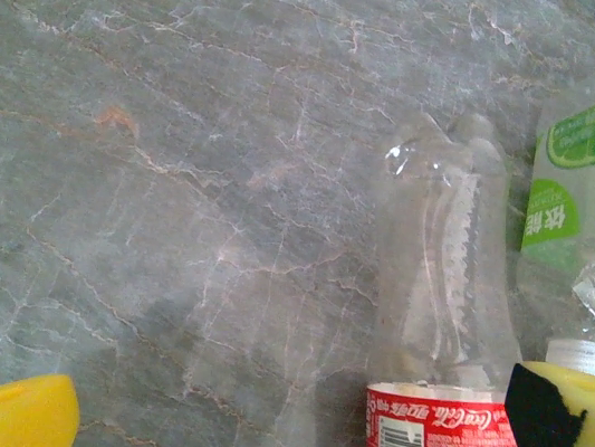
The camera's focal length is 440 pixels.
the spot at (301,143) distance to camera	225 mm
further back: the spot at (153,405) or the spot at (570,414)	the spot at (153,405)
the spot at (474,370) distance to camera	182 mm
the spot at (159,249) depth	193 mm
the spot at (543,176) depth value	242 mm
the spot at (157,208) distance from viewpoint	197 mm
